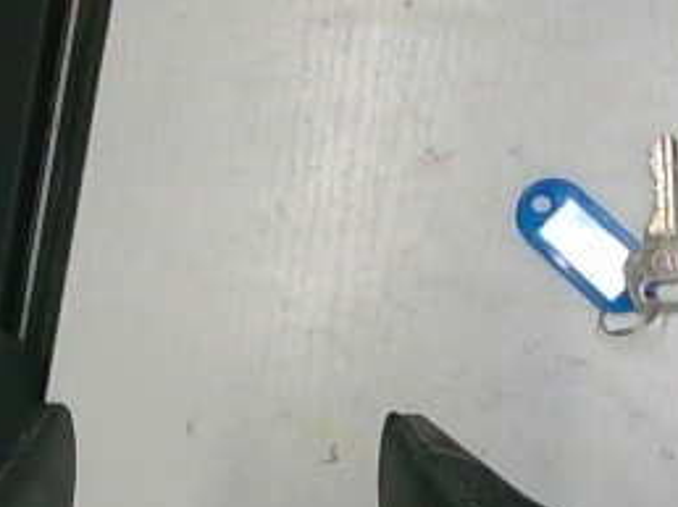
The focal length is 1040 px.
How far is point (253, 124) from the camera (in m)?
0.35
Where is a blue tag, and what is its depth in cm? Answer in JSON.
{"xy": [568, 227], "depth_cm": 31.5}
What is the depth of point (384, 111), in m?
0.34
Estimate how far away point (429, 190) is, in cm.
33.1
